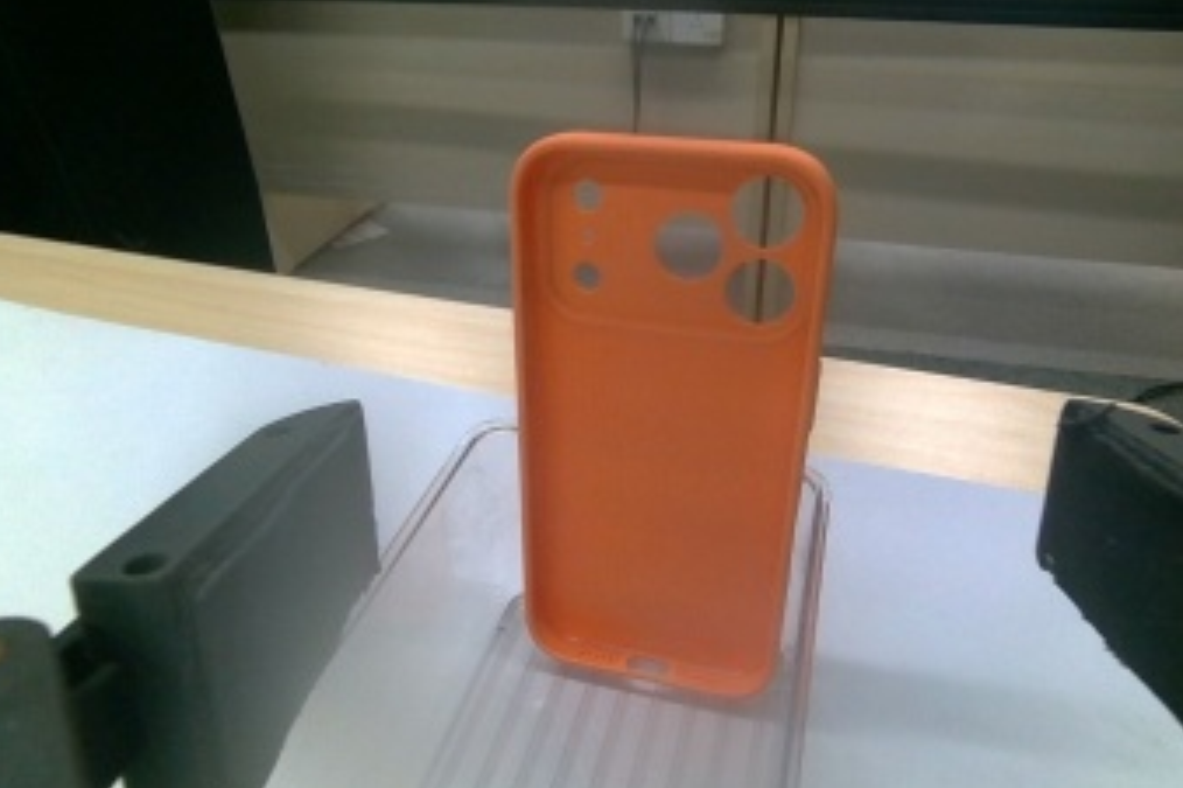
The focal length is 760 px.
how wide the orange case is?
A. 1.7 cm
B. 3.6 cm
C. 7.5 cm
C
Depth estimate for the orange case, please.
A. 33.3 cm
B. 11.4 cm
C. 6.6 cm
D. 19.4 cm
D
